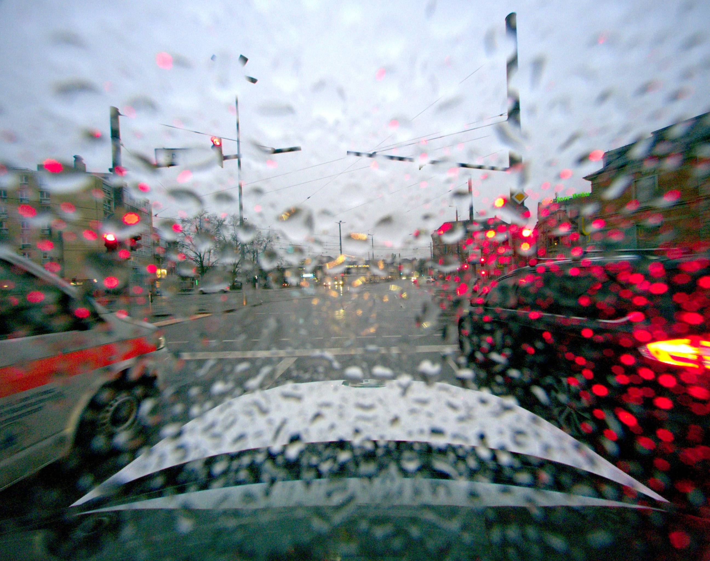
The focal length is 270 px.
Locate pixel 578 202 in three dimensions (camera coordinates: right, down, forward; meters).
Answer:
(7.12, -2.45, 8.68)

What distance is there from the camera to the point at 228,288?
140 feet

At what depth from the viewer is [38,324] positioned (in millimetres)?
1880

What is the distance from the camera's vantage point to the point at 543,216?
923 centimetres

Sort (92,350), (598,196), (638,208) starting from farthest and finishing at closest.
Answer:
(638,208) → (598,196) → (92,350)

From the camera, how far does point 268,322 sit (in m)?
9.85

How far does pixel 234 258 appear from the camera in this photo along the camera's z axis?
71.8 m

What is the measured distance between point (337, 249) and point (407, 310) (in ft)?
148

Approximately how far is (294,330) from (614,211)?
33.1 meters

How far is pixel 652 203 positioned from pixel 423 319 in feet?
93.9

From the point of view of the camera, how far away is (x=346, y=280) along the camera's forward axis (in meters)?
57.4

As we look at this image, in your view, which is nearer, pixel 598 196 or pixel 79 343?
pixel 79 343

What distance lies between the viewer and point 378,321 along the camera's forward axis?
9515mm

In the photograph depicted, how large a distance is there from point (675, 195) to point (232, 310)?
116 ft

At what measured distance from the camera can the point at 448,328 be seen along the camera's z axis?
8071mm

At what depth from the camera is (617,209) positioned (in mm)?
25695

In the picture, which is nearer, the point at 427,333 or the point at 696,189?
the point at 427,333

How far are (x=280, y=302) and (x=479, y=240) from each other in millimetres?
13066

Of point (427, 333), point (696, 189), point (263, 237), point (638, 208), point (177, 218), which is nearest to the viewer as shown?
point (427, 333)

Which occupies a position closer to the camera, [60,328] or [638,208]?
[60,328]

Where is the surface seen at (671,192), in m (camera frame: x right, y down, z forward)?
(26.45, -7.25, 22.56)

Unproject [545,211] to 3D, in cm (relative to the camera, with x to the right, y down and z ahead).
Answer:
(640, -229, 915)

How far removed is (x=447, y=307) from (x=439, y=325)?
42802mm
